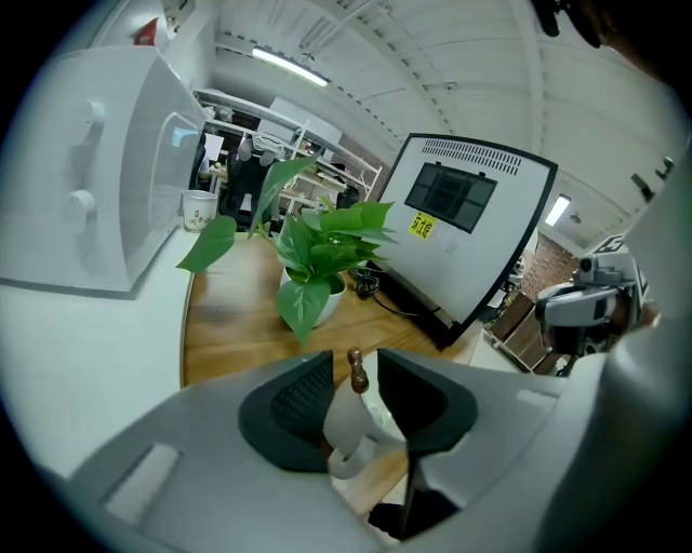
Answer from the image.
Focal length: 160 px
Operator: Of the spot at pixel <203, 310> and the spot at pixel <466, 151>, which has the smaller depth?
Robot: the spot at pixel <203, 310>
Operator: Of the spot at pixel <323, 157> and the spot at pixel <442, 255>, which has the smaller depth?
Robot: the spot at pixel <442, 255>
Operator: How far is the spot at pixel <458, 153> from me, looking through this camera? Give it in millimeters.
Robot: about 305 mm
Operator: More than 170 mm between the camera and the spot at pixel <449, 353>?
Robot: yes
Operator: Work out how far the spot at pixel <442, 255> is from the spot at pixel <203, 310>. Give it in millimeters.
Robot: about 464 mm
